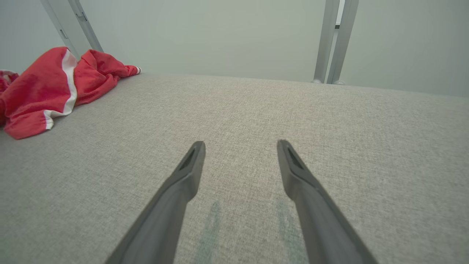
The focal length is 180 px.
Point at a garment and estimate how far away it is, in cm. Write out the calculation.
Pixel: (37, 91)
Opposite edges: (49, 49), (74, 107)
Size in the image = sqrt((74 - 49)^2 + (107 - 49)^2) = 63 px
Real size: about 9.6 cm
Distance from the camera = focal length * real size / size in the image = 180 * 9.6 / 63 = 27.4 cm
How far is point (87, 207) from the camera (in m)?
0.15
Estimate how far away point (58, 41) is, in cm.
69.8
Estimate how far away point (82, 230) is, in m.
0.13
